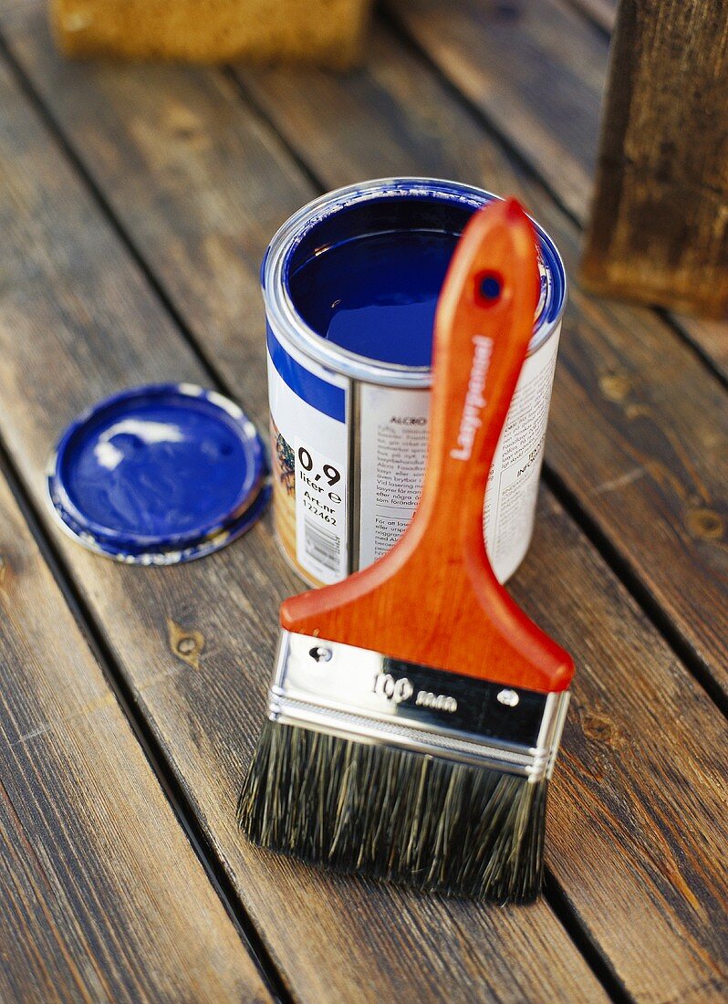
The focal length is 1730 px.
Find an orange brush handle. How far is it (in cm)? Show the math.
Location: (449, 513)
Edges: (429, 662), (501, 203)
Size in pixels = sqrt((501 - 429)^2 + (662 - 203)^2) = 465 px
Physical size: about 15.3 cm
Depth = focal length * physical size / size in pixels = 1730 * 15.3 / 465 = 56.9 cm
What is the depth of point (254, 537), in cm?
69.5
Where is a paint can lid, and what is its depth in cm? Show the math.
Location: (160, 474)
Edges: (49, 488), (266, 460)
Size in pixels = sqrt((266 - 49)^2 + (488 - 460)^2) = 219 px
Physical size: about 8.9 cm
Depth = focal length * physical size / size in pixels = 1730 * 8.9 / 219 = 70.3 cm
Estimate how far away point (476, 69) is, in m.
0.880
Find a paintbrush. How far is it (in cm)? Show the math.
Location: (429, 646)
Edges: (384, 877), (504, 204)
Size in pixels = sqrt((504 - 384)^2 + (877 - 204)^2) = 684 px
Physical size: about 23.0 cm
Depth = focal length * physical size / size in pixels = 1730 * 23.0 / 684 = 58.2 cm
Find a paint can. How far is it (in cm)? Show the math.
Location: (381, 373)
Edges: (381, 181), (385, 551)
Size in pixels = sqrt((385 - 381)^2 + (551 - 181)^2) = 370 px
Physical size: about 13.2 cm
Depth = focal length * physical size / size in pixels = 1730 * 13.2 / 370 = 61.7 cm
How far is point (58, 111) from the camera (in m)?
0.858
